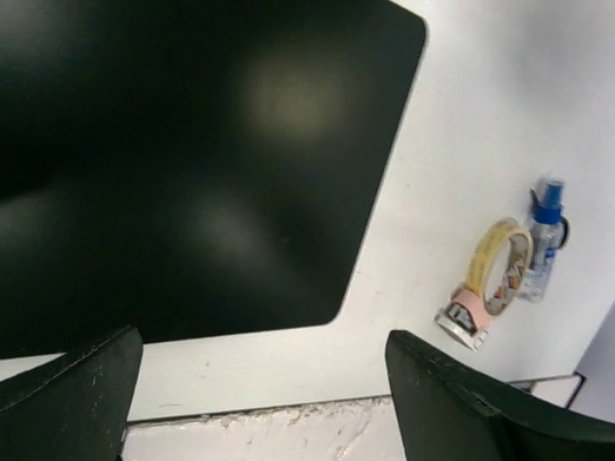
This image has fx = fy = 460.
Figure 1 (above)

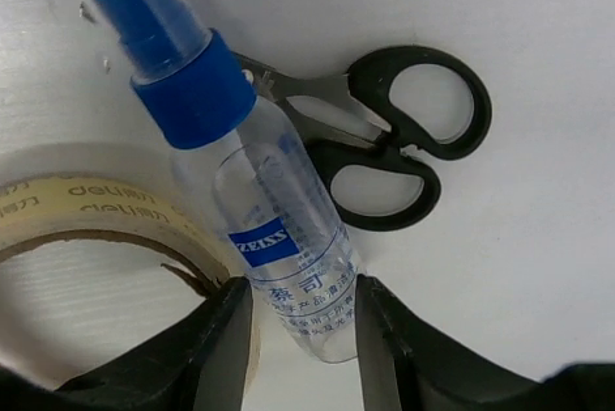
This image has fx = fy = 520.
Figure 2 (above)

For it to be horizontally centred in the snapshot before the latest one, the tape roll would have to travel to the left.
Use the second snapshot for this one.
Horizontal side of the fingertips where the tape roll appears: left
